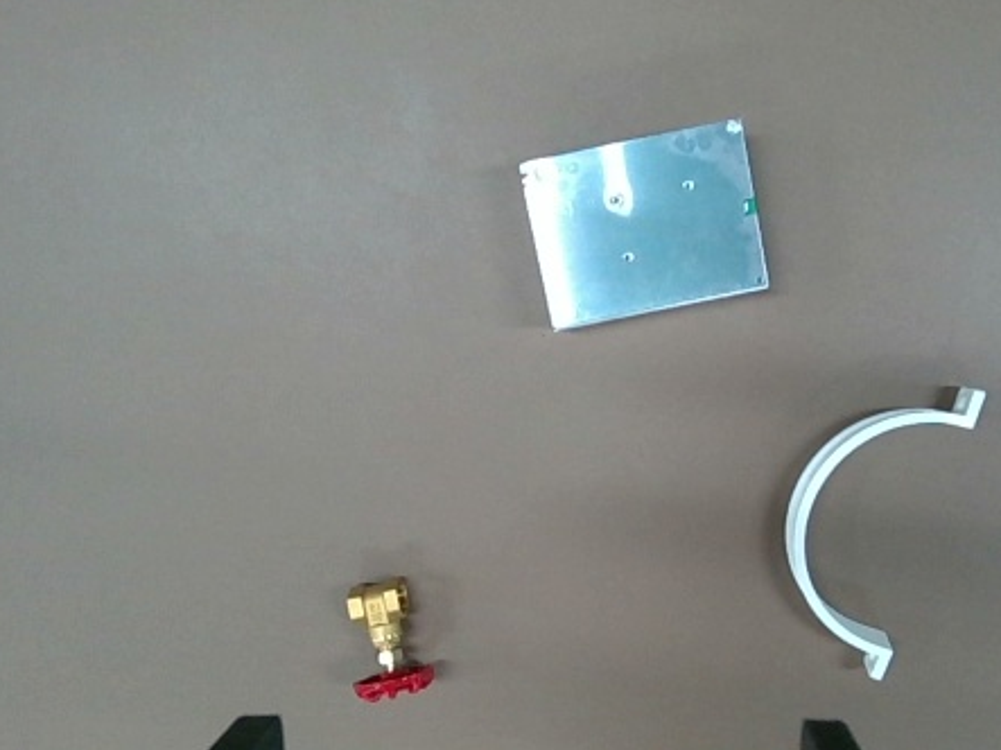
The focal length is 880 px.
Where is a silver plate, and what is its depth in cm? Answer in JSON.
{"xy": [647, 224], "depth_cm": 50.9}
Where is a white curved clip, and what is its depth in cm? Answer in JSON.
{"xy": [857, 635], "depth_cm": 56.7}
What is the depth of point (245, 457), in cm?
57.4
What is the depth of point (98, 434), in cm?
57.1
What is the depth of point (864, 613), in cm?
59.3
